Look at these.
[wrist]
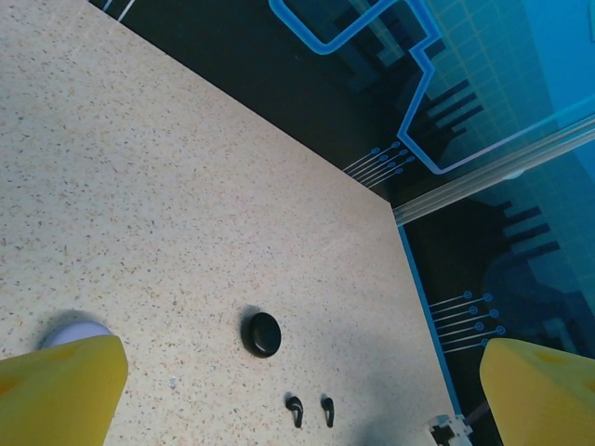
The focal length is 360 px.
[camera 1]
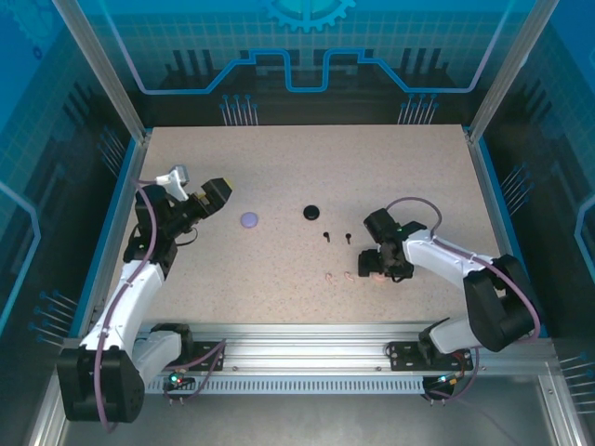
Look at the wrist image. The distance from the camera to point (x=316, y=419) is 423 millimeters.
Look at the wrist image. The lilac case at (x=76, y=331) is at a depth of 253 millimeters.
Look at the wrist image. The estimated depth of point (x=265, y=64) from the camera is 539 millimeters.
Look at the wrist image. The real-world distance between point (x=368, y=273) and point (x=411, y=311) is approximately 164 millimeters.
